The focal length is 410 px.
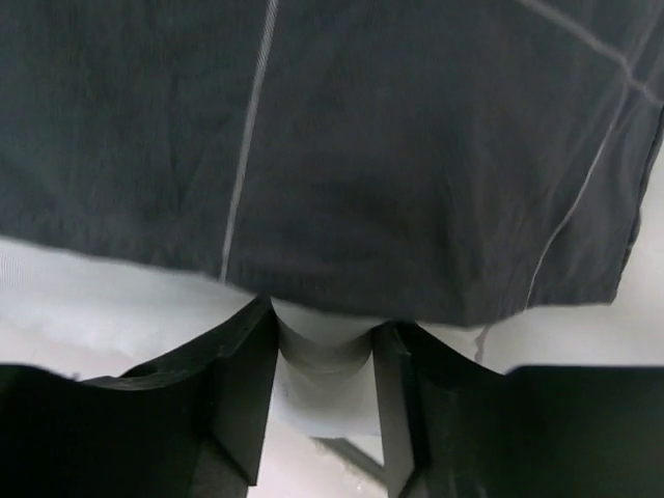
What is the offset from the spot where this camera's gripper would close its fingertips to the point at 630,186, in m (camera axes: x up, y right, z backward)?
(0.047, 0.139, -0.036)

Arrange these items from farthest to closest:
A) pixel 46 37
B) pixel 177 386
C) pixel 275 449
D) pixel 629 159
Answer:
pixel 275 449 > pixel 629 159 > pixel 46 37 > pixel 177 386

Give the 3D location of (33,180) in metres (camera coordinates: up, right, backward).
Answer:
(0.018, -0.083, -0.109)

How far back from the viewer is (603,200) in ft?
0.584

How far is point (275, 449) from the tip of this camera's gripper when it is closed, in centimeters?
18.0

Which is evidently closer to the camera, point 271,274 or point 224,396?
point 224,396

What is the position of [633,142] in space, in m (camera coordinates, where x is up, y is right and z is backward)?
(0.045, 0.127, -0.175)

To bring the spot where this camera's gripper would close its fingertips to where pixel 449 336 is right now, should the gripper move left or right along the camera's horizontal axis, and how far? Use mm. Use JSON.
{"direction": "right", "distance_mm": 62}

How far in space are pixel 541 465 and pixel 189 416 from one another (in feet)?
0.161

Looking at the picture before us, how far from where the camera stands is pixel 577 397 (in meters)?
0.032

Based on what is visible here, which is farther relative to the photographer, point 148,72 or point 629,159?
point 629,159

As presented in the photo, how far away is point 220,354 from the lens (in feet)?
0.278

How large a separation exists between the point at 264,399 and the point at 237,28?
0.329 feet

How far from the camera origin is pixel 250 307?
12.1 cm

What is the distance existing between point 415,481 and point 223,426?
0.037 meters

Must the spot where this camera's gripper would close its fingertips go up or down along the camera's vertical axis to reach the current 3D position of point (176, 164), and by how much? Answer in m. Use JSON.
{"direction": "up", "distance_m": 0.041}

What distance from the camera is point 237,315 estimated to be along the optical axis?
0.113 metres

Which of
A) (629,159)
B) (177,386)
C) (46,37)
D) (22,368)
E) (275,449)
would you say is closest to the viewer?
(22,368)

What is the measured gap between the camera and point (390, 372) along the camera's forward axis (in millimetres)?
89

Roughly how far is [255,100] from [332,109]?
0.020 m

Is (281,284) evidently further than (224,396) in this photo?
Yes

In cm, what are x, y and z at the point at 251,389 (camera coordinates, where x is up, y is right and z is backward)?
(-3.5, -2.2, -9.9)

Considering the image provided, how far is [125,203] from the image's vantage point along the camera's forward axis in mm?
110

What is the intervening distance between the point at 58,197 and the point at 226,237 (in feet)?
0.155

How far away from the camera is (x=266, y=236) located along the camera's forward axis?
110mm

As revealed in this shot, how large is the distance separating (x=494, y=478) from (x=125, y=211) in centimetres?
10.8

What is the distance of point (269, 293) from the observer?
0.361 ft
